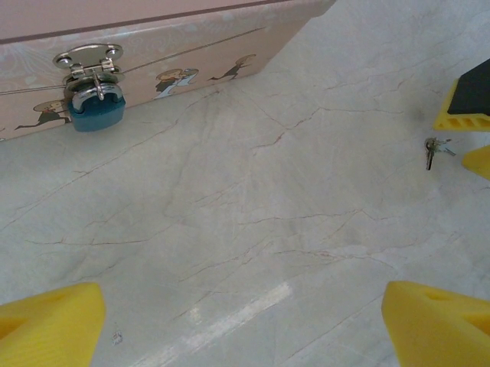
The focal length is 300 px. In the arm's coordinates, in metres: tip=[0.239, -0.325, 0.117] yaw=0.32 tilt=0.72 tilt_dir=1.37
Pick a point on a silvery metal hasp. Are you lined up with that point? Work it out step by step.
Silvery metal hasp: pixel (88, 61)
Spot straight below the gripper: (178, 265)
Gap right in the picture ~ -0.049 m
Gap up in the picture ~ 0.081 m
Picture right, in the arm's axes = (cos(yaw), sin(yaw)) = (cos(0.32), sin(0.32)) = (0.949, 0.315)
Picture up, in the arm's axes = (-sin(yaw), cos(yaw)) = (-0.315, 0.949)
Move = gap right * picture right + gap up * picture up = -0.049 * (0.949, 0.315) + 0.081 * (-0.315, 0.949) = (-0.072, 0.061) m
Goal = tip + move = (0.239, -0.325) + (-0.072, 0.061) = (0.167, -0.264) m
Distance to move = sqrt((-0.072)**2 + 0.061**2) = 0.094 m
Lined up (within 0.02 m)? 0.094 >= 0.02, so no
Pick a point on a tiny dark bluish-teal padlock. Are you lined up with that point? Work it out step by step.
Tiny dark bluish-teal padlock: pixel (96, 111)
Spot straight below the gripper: (178, 265)
Gap right in the picture ~ -0.047 m
Gap up in the picture ~ 0.075 m
Picture right, in the arm's axes = (cos(yaw), sin(yaw)) = (cos(0.32), sin(0.32)) = (0.949, 0.315)
Picture up, in the arm's axes = (-sin(yaw), cos(yaw)) = (-0.315, 0.949)
Move = gap right * picture right + gap up * picture up = -0.047 * (0.949, 0.315) + 0.075 * (-0.315, 0.949) = (-0.068, 0.056) m
Goal = tip + move = (0.239, -0.325) + (-0.068, 0.056) = (0.171, -0.269) m
Distance to move = sqrt((-0.068)**2 + 0.056**2) = 0.088 m
Lined up (within 0.02 m)? 0.088 >= 0.02, so no
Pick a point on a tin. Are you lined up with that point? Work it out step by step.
Tin: pixel (191, 46)
Spot straight below the gripper: (178, 265)
Gap right in the picture ~ -0.010 m, after correcting for the viewing angle (in raw pixels, the point is right of the landing spot)
Gap up in the picture ~ 0.101 m
Picture right, in the arm's axes = (cos(yaw), sin(yaw)) = (cos(0.32), sin(0.32)) = (0.949, 0.315)
Picture up, in the arm's axes = (-sin(yaw), cos(yaw)) = (-0.315, 0.949)
Move = gap right * picture right + gap up * picture up = -0.010 * (0.949, 0.315) + 0.101 * (-0.315, 0.949) = (-0.041, 0.093) m
Goal = tip + move = (0.239, -0.325) + (-0.041, 0.093) = (0.198, -0.232) m
Distance to move = sqrt((-0.041)**2 + 0.093**2) = 0.102 m
Lined up (within 0.02 m)? 0.102 >= 0.02, so no
